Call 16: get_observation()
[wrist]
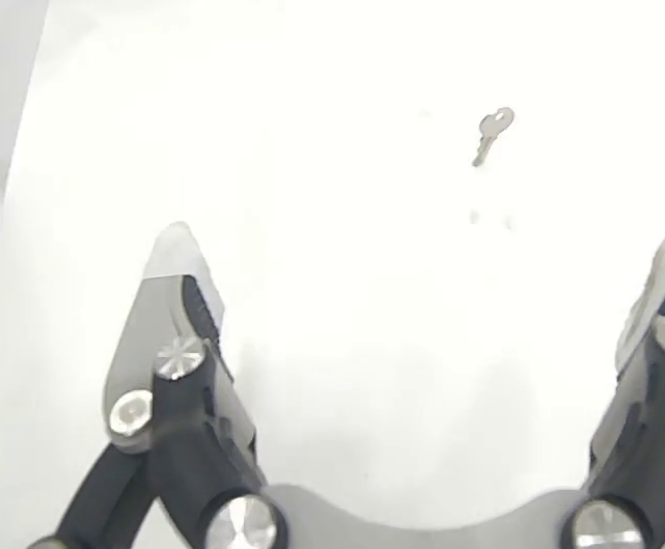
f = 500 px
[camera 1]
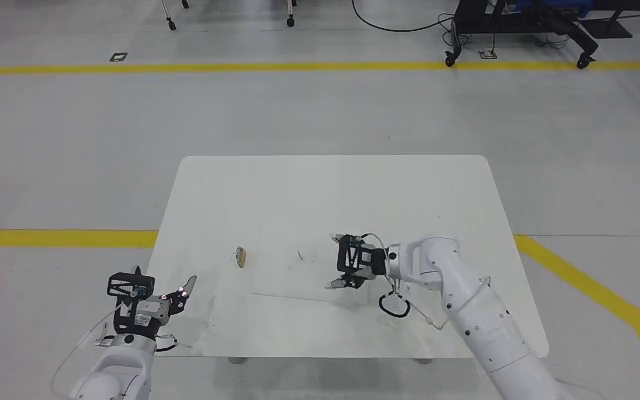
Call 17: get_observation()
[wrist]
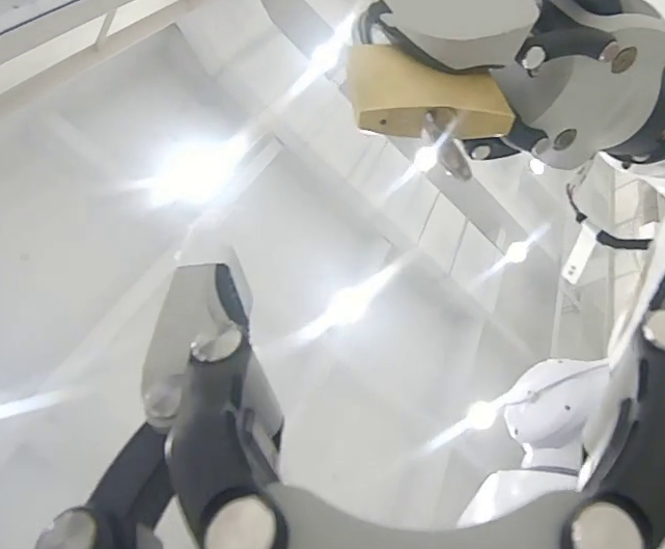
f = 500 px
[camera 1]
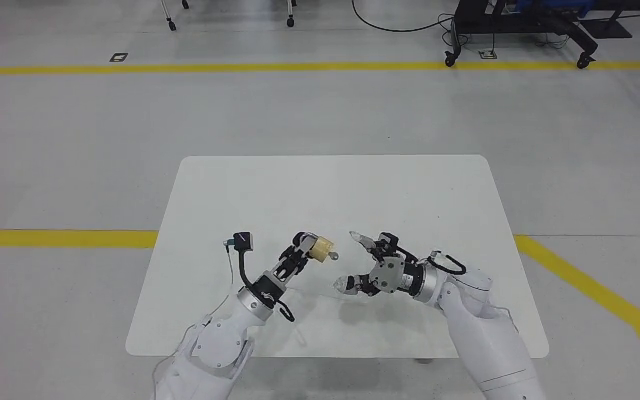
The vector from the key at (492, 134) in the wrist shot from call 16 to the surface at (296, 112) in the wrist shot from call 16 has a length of 10 cm.
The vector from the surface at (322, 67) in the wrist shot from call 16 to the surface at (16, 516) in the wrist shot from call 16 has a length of 24 cm.
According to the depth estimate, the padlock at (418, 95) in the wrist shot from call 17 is 14 cm from the camera.
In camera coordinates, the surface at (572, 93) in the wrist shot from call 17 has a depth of 17 cm.
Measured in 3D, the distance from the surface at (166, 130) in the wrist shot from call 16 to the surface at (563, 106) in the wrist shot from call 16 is 21 cm.
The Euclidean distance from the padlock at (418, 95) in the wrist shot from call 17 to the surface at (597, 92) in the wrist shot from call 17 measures 9 cm.
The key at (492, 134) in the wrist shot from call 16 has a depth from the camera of 23 cm.
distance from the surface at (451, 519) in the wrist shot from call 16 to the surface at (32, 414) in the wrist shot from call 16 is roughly 17 cm
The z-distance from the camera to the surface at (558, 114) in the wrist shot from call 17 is 18 cm.
